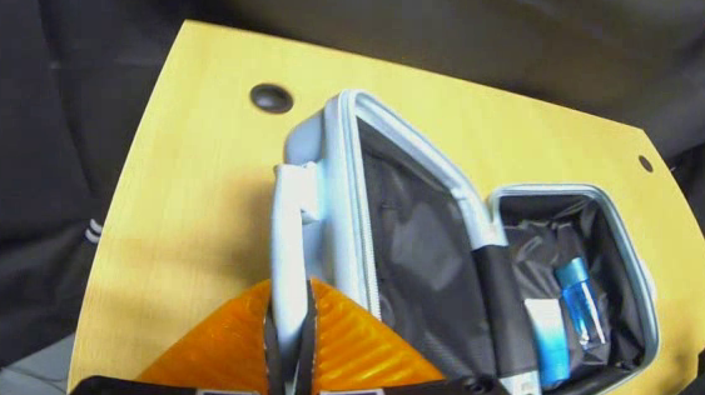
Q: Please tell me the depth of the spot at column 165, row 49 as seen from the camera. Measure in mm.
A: 520 mm or so.
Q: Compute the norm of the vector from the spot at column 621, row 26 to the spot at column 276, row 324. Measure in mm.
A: Looks like 775 mm.
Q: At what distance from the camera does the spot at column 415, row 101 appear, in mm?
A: Around 542 mm.
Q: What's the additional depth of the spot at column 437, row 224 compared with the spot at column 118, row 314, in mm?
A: Looks like 96 mm.
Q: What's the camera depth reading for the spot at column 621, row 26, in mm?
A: Close to 547 mm.
